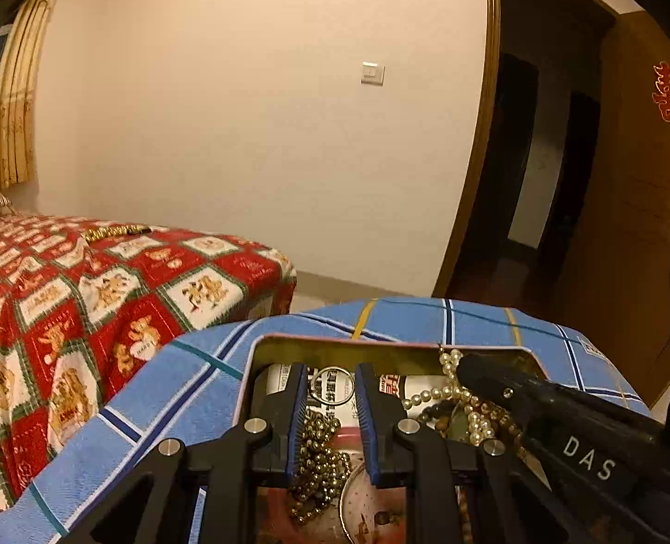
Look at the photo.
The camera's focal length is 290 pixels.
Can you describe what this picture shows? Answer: A black gripper is held over an open tin of beaded jewellery on a striped cloth, with a bed and an open doorway in the room behind it.
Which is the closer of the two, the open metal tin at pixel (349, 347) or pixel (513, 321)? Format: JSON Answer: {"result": "open metal tin at pixel (349, 347)"}
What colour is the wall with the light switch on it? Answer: The wall is a cream or off-white colour.
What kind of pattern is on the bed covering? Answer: It has a patchwork-style pattern of squares with teddy bears in them.
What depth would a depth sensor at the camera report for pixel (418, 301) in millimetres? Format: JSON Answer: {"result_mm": 286}
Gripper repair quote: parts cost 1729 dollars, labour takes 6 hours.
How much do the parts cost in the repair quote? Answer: 1729 dollars
